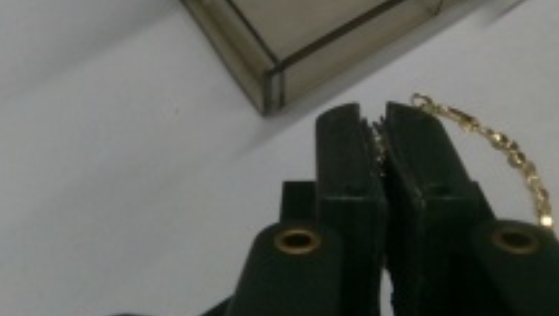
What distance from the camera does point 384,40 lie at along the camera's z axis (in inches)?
7.97

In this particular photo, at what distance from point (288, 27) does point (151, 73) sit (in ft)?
0.175

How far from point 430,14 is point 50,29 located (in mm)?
144

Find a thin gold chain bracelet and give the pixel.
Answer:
(505,151)

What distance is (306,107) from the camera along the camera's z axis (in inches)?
7.84

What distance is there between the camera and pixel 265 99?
0.607 ft

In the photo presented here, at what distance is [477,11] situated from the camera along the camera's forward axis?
216 mm

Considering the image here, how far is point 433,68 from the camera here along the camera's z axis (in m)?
0.205

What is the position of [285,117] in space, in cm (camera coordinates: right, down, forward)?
(0.3, -1.4, 19.7)

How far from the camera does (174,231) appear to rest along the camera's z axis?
0.596 ft

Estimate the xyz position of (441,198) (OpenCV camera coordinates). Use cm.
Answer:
(2.2, 0.5, 7.5)

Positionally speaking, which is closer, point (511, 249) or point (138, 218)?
point (511, 249)

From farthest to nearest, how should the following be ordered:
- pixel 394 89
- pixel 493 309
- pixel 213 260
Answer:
pixel 394 89, pixel 213 260, pixel 493 309

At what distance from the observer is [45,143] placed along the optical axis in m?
0.194

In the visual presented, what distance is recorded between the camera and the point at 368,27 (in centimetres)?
18.4

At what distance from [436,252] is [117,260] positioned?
0.125 m

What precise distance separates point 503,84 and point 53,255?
16.4cm
